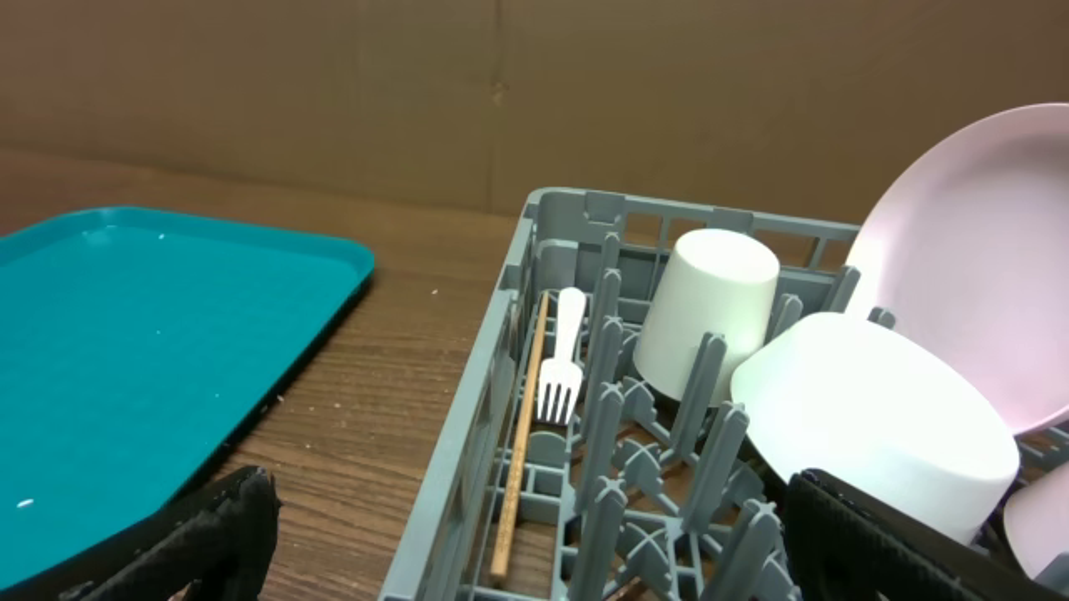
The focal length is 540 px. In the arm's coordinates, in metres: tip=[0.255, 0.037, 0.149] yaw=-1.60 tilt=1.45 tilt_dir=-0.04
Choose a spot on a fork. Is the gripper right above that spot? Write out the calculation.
Fork: pixel (563, 376)
Going straight down, the gripper lands: below the picture
Gap right in the picture: about 0.030 m
Gap up in the picture: about 0.187 m
Picture right, in the arm's axes = (cos(yaw), sin(yaw)) = (cos(-1.60), sin(-1.60)) = (-0.029, -1.000)
Picture up, in the arm's axes = (-sin(yaw), cos(yaw)) = (1.000, -0.029)
Move = gap right * picture right + gap up * picture up = 0.030 * (-0.029, -1.000) + 0.187 * (1.000, -0.029) = (0.186, -0.035) m
Target = tip + move = (0.255, 0.037) + (0.186, -0.035) = (0.441, 0.002) m
Distance to move = sqrt(0.186^2 + (-0.035)^2) = 0.189 m
Lined up (within 0.02 m)? 0.189 >= 0.02, so no
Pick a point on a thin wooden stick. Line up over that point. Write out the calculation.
Thin wooden stick: pixel (521, 441)
Going straight down, the gripper lands: below the picture
Gap right in the picture: about 0.007 m
Gap up in the picture: about 0.146 m
Picture right, in the arm's axes = (cos(yaw), sin(yaw)) = (cos(-1.60), sin(-1.60)) = (-0.029, -1.000)
Picture up, in the arm's axes = (-sin(yaw), cos(yaw)) = (1.000, -0.029)
Move = gap right * picture right + gap up * picture up = 0.007 * (-0.029, -1.000) + 0.146 * (1.000, -0.029) = (0.146, -0.011) m
Target = tip + move = (0.255, 0.037) + (0.146, -0.011) = (0.401, 0.026) m
Distance to move = sqrt(0.146^2 + (-0.011)^2) = 0.146 m
Already lined up (within 0.02 m)? 0.146 >= 0.02, so no
